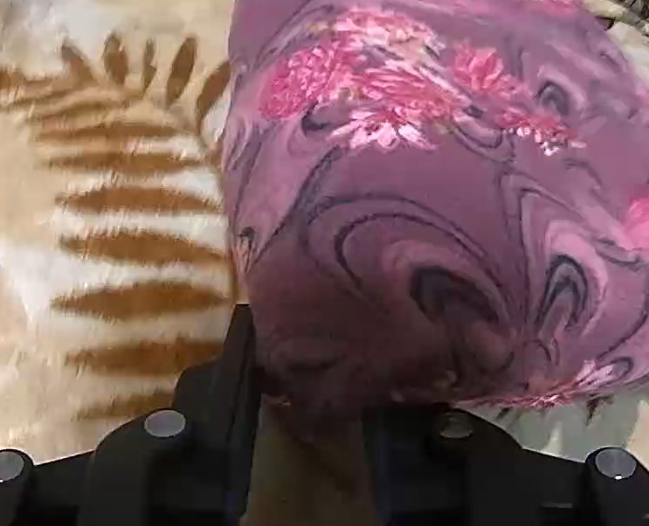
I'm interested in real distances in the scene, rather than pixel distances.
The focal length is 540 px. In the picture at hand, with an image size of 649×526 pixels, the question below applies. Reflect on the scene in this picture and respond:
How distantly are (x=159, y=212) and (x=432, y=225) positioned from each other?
104 mm

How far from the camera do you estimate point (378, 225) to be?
97 mm

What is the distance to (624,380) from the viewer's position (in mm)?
121

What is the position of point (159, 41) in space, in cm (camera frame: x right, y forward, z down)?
(-6.9, 20.4, -9.1)

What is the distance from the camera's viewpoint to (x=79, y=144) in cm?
17.3

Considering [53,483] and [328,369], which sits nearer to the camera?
[53,483]

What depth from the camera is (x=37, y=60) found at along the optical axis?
0.598 feet

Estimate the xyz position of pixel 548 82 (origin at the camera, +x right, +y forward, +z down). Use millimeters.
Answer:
(68, 146, -52)

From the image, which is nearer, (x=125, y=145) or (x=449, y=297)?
(x=449, y=297)

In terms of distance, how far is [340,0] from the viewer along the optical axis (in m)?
0.142

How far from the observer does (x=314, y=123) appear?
114 millimetres

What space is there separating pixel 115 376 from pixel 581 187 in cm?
13.4

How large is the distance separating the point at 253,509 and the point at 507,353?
8.6 centimetres

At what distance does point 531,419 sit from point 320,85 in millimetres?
129

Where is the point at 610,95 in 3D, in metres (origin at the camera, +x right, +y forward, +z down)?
(0.102, 0.165, -0.056)

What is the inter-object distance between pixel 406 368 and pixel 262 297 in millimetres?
32

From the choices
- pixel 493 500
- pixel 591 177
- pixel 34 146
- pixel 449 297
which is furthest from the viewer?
pixel 34 146

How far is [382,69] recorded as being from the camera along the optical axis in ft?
0.407

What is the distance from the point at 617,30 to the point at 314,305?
38.4cm

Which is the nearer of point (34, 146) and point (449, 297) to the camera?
point (449, 297)

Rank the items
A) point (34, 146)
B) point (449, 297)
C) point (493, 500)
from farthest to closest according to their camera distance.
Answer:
point (34, 146)
point (449, 297)
point (493, 500)

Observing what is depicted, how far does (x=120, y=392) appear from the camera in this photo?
142 mm

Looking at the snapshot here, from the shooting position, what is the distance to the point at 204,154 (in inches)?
7.28
